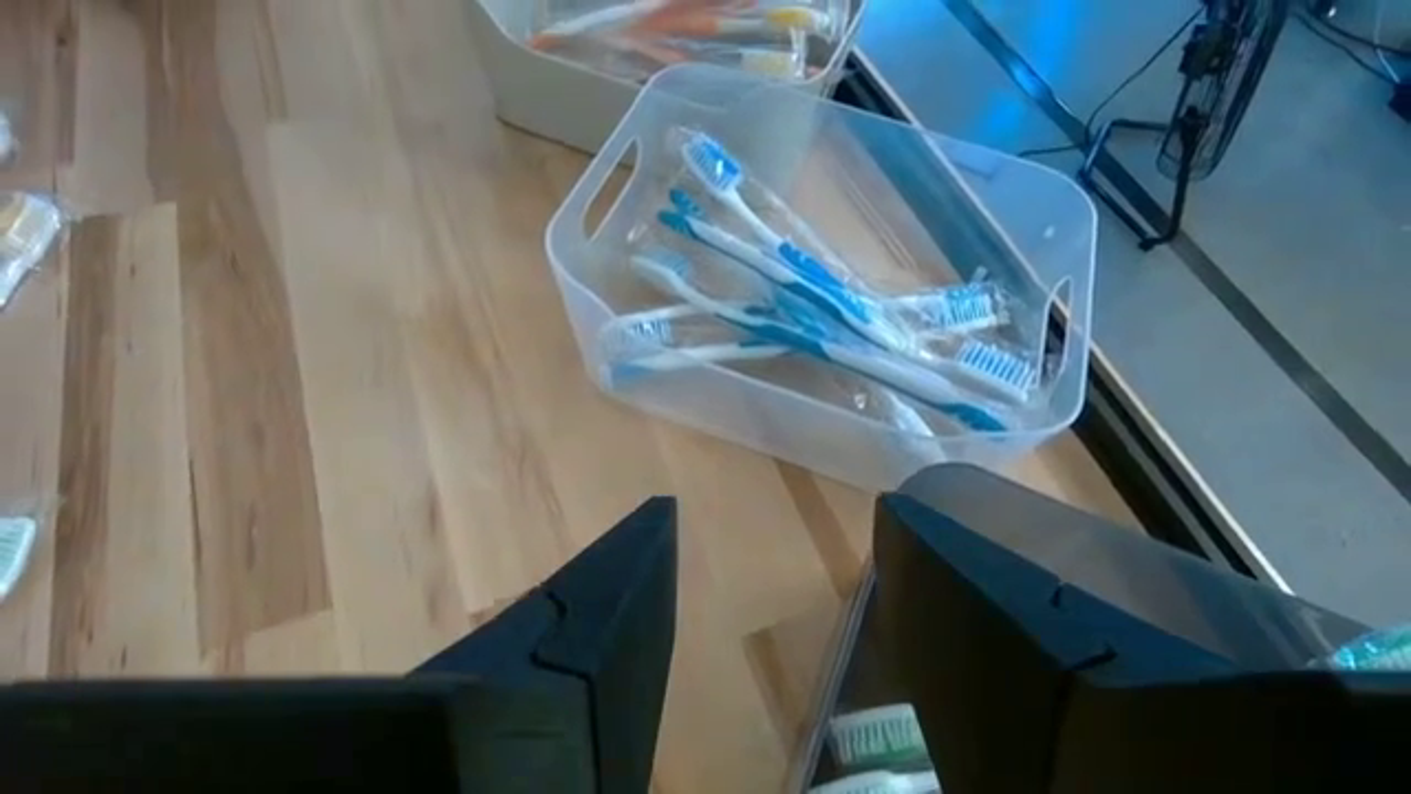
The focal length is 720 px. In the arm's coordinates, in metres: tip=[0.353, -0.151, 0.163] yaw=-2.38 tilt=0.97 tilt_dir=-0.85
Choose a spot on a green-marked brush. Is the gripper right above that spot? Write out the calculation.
Green-marked brush: at (869, 728)
Going straight down, the gripper lands at: (717, 729)
Offset right in the picture: about 0.047 m
Offset up in the picture: about -0.002 m
Picture right, in the arm's axes = (cos(yaw), sin(yaw)) = (cos(-2.38), sin(-2.38)) = (-0.724, -0.690)
Picture up, in the arm's axes = (-sin(yaw), cos(yaw)) = (0.690, -0.724)
Move = offset right * picture right + offset up * picture up = 0.047 * (-0.724, -0.690) + (-0.002) * (0.690, -0.724) = (-0.035, -0.031) m
Target = tip + move = (0.353, -0.151) + (-0.035, -0.031) = (0.318, -0.182) m
Length of the move = sqrt((-0.035)^2 + (-0.031)^2) = 0.047 m
Lined up (within 0.02 m)? 0.047 >= 0.02, so no
